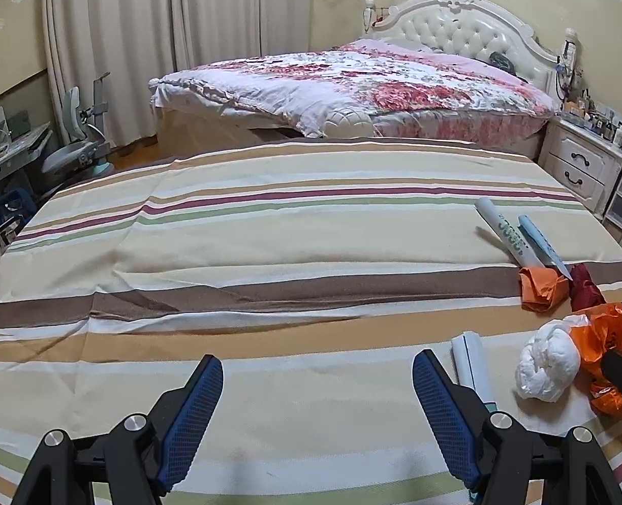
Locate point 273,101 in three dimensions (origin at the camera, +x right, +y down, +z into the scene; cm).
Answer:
(-8.7, -34.9, 65.5)

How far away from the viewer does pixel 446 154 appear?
379 mm

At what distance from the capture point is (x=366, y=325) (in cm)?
18.1

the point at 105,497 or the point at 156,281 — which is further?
the point at 156,281

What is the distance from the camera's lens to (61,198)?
1.167 ft

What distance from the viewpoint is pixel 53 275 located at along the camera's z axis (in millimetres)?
222

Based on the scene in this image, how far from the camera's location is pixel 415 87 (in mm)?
763

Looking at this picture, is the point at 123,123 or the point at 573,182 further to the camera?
the point at 123,123

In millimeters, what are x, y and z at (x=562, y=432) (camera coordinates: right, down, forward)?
(147, 100, 113)

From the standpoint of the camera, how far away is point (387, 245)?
0.237 m

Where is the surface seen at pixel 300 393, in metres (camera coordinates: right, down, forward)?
(-0.006, 0.072, 0.149)

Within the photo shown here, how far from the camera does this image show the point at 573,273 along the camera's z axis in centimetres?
18.8

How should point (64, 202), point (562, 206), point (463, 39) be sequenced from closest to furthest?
point (562, 206) → point (64, 202) → point (463, 39)

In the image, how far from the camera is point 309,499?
0.107 metres

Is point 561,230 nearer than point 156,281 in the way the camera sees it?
No

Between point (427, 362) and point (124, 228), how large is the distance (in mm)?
289

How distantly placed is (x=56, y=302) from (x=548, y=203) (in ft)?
1.707

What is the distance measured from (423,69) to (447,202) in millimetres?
1477

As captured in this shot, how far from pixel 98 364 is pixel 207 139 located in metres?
1.198

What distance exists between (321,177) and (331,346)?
0.204m

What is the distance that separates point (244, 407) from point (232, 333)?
0.048m

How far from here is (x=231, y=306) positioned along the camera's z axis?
0.635 ft

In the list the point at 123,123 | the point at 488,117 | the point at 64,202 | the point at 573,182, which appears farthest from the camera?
the point at 123,123
